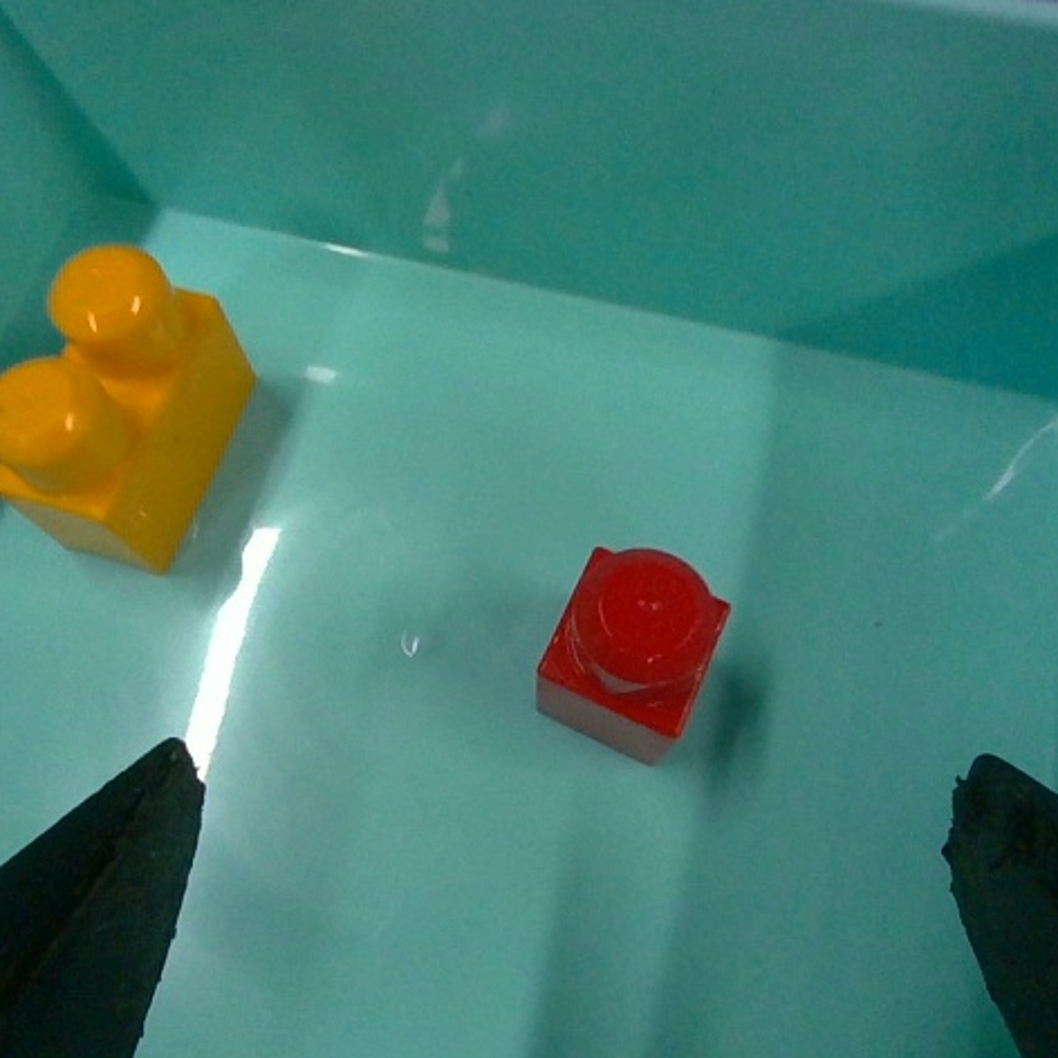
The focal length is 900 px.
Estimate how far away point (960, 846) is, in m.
0.097
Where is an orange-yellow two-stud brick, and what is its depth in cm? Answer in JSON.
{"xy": [117, 429], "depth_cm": 19.6}
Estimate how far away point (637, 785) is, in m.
0.209
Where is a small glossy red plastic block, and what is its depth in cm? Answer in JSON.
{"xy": [635, 651], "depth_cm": 16.2}
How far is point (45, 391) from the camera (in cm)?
18.8
